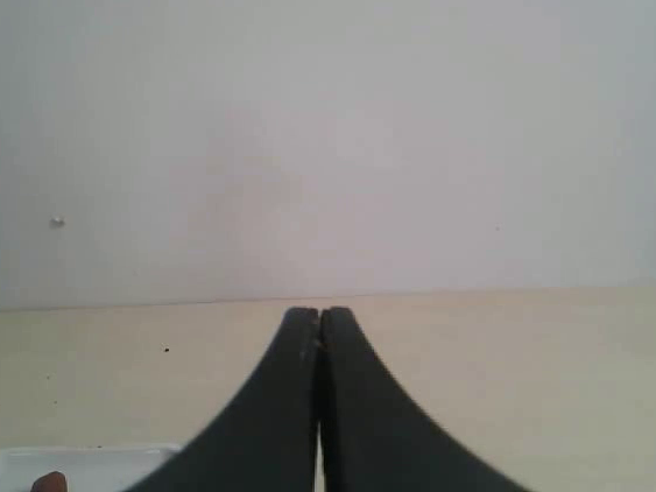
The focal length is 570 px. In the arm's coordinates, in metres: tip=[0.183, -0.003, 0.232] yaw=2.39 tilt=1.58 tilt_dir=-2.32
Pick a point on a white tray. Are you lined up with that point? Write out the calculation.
White tray: at (93, 469)
Spot straight below the gripper: below the image
Error right in the image ~ -0.211 m
Error up in the image ~ 0.259 m
Image right, in the arm's axes = (cos(yaw), sin(yaw)) = (cos(2.39), sin(2.39)) = (-0.731, 0.683)
Image up, in the arm's axes = (-sin(yaw), cos(yaw)) = (-0.683, -0.731)
Move = error right * image right + error up * image up = -0.211 * (-0.731, 0.683) + 0.259 * (-0.683, -0.731) = (-0.023, -0.333) m
Goal = tip + move = (0.183, -0.003) + (-0.023, -0.333) = (0.160, -0.336) m
Length of the move = sqrt((-0.023)**2 + (-0.333)**2) = 0.334 m
Lined up (within 0.02 m)? 0.334 >= 0.02, so no
